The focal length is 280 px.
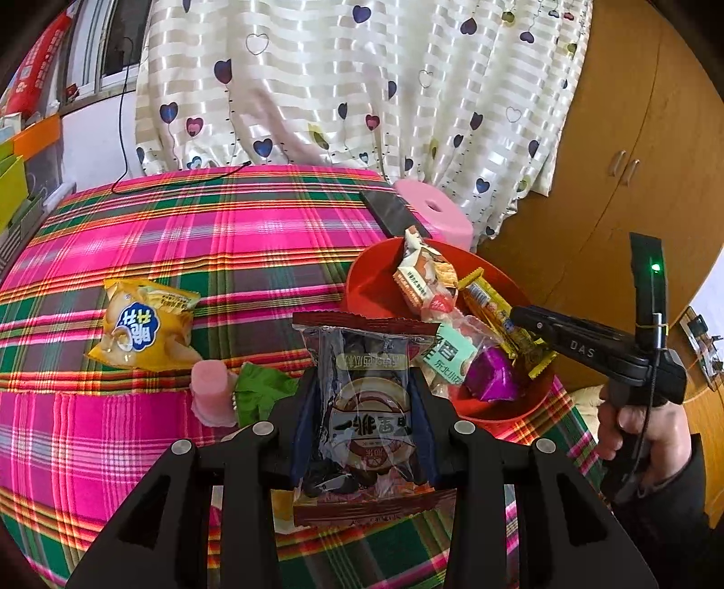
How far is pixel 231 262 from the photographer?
28.6 centimetres

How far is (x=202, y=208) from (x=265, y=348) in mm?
276

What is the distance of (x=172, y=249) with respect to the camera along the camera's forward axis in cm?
27.8

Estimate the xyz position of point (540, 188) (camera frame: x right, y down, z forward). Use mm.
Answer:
(630, -403, 763)

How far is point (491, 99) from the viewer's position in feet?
1.968

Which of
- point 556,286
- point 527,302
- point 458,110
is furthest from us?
point 556,286

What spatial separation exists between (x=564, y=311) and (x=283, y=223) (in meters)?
0.912

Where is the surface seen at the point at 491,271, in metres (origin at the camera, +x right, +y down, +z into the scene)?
(0.158, -0.039, 0.307)

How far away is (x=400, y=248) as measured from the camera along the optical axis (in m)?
0.301

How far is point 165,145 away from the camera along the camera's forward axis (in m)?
0.425

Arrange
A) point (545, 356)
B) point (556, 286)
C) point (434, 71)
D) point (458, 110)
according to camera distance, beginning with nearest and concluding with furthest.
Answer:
1. point (545, 356)
2. point (434, 71)
3. point (458, 110)
4. point (556, 286)

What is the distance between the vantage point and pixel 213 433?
0.162 metres

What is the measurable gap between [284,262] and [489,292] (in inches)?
8.90

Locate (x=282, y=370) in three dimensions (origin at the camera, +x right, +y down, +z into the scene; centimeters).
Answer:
(-6.2, 5.3, 21.4)

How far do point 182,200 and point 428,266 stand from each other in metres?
0.393

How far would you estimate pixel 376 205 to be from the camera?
454 mm

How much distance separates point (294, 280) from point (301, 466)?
235 millimetres

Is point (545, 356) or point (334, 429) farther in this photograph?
point (545, 356)

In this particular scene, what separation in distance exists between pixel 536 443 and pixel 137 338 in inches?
8.98

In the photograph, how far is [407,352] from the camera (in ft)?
0.366

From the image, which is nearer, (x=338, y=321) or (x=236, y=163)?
(x=338, y=321)

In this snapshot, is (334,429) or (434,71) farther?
(434,71)

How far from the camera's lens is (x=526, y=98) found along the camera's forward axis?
1.764ft
